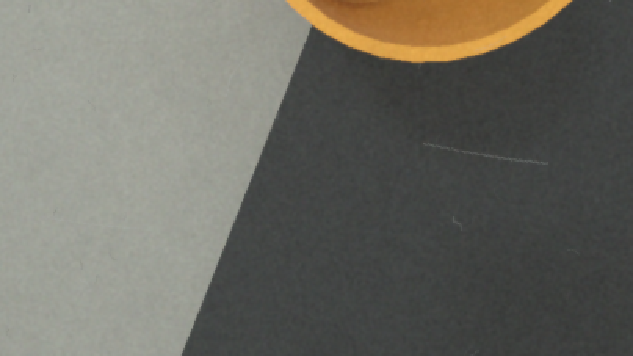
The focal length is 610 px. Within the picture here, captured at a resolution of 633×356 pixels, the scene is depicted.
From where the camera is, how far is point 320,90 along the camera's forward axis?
24.1 centimetres

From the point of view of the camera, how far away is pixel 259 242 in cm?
25.5

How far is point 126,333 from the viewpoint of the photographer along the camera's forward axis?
0.861ft

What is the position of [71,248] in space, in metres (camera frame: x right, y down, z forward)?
(-0.104, 0.030, 0.251)

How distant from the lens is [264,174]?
9.78 inches

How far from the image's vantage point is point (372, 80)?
0.242 m

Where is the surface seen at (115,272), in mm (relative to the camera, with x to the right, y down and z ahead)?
(-86, 40, 255)

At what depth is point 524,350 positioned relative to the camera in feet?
0.904

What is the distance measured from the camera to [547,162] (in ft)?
0.837

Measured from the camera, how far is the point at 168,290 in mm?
259

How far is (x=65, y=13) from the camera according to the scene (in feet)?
0.746
